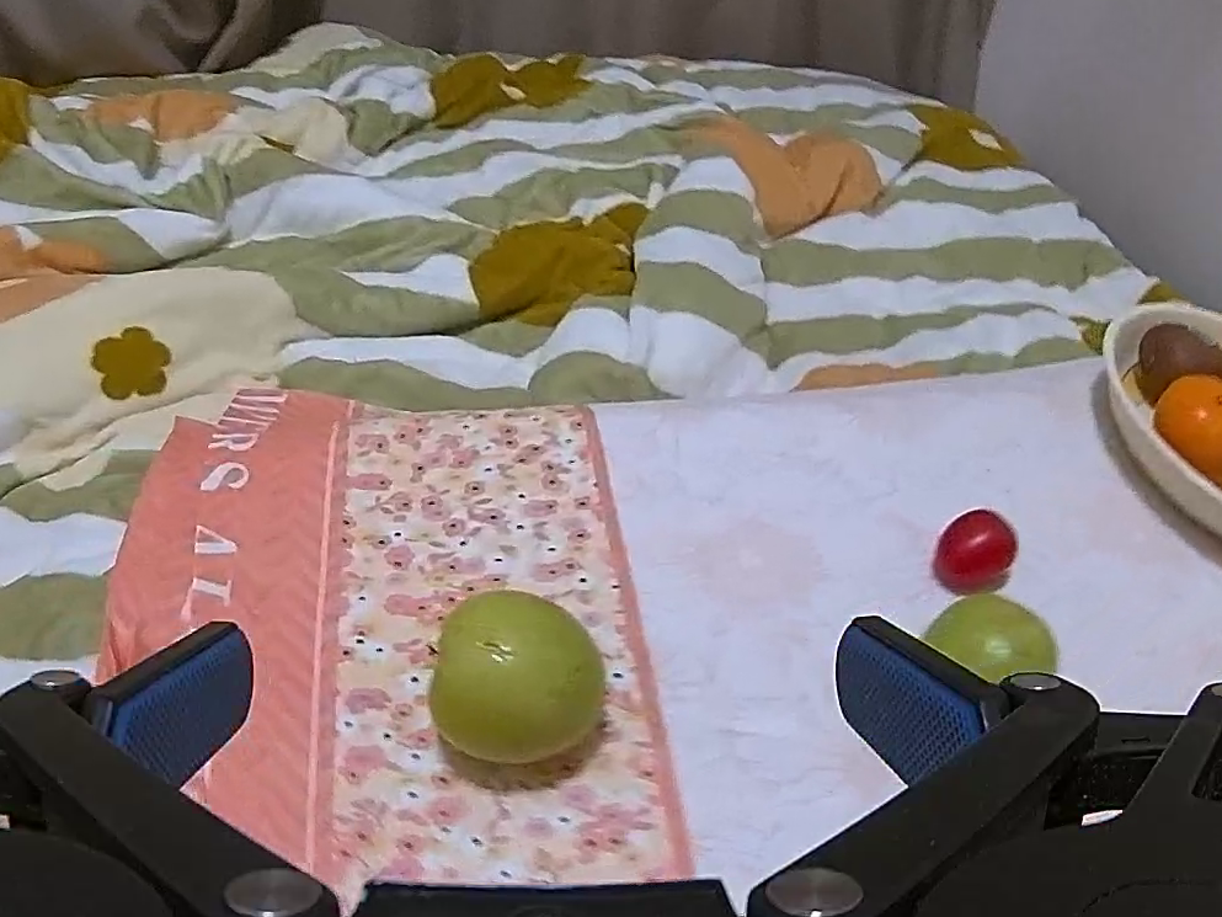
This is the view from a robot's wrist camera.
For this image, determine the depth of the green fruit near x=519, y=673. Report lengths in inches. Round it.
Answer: It's about 10 in away.
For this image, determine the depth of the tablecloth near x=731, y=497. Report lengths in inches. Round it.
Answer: It's about 15 in away.
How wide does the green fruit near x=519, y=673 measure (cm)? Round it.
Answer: Just about 5 cm.
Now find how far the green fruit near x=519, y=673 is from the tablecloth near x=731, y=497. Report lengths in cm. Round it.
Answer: Roughly 15 cm.
